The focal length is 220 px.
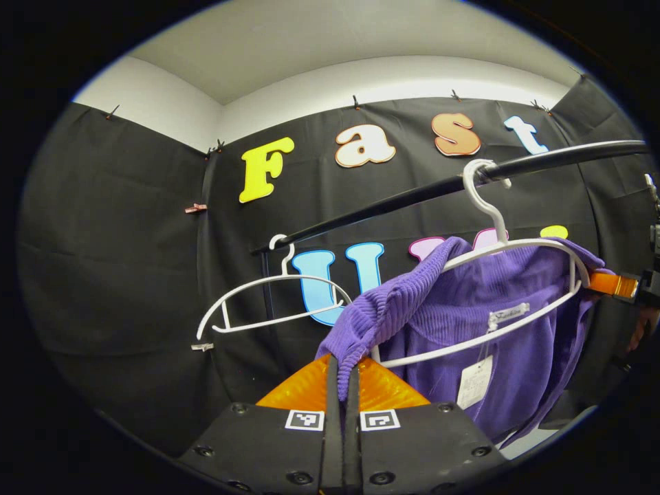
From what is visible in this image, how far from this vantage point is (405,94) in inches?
38.68

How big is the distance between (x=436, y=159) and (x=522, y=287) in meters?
0.64

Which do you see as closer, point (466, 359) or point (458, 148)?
point (466, 359)

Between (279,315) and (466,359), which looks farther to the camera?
(279,315)

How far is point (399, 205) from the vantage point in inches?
8.27

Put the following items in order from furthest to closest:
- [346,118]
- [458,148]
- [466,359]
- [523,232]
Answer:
[346,118] → [458,148] → [523,232] → [466,359]

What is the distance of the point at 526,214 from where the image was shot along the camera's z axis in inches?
18.63

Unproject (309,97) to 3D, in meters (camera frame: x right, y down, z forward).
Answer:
(-0.168, -1.182, 1.194)

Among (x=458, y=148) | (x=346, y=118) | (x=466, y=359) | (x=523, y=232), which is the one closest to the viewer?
(x=466, y=359)

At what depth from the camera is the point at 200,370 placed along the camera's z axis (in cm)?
70.3

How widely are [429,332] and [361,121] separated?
87.1 cm

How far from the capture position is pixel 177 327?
69.5cm

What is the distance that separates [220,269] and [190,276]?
0.15 metres

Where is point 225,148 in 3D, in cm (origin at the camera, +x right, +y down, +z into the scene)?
(-56.2, -59.1, 95.6)

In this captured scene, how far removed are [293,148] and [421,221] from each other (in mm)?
594

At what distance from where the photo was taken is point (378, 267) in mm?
646

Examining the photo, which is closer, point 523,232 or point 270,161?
point 523,232

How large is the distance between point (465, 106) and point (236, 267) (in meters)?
1.25

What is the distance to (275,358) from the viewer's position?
760mm

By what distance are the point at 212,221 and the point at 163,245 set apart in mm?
269

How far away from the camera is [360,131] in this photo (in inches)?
28.47

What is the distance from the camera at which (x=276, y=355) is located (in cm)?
74.4

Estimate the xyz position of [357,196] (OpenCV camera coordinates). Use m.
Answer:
(0.088, -0.188, 0.699)
